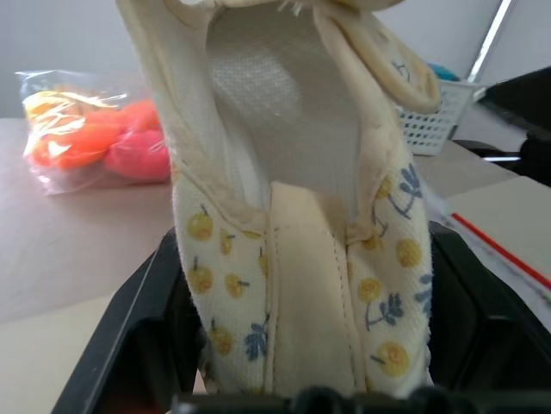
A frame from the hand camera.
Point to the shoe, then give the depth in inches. [294, 259], 2.5 inches
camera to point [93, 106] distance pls Approx. 13.9 inches
